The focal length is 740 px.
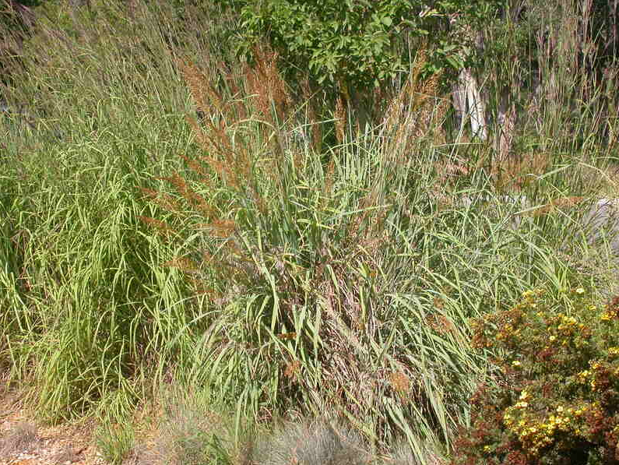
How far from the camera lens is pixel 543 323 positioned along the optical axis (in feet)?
11.6

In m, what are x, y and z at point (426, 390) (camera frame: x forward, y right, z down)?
(3.85, 0.60, 0.82)

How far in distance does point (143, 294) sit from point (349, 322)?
58.3 inches

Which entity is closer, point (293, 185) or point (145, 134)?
point (293, 185)

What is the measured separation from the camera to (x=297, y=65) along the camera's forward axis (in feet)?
19.6

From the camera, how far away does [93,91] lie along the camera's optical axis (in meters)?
5.28

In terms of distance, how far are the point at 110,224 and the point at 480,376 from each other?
244 centimetres

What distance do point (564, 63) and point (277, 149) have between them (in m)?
2.03

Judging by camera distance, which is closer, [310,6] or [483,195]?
[483,195]

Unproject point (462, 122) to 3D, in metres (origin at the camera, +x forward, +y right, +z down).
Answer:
(4.45, 0.92, -0.66)

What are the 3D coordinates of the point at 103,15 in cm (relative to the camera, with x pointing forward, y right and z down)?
(560, -155, -163)

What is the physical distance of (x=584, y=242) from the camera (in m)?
4.50

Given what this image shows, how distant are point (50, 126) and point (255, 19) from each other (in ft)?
5.65

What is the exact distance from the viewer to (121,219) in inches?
188

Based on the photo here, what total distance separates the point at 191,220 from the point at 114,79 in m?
1.35

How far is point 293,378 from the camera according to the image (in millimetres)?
3960

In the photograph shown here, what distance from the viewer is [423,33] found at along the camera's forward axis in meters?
5.34

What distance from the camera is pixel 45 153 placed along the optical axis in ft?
17.3

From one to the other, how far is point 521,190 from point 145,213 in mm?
2435

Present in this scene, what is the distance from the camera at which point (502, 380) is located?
3.86 meters
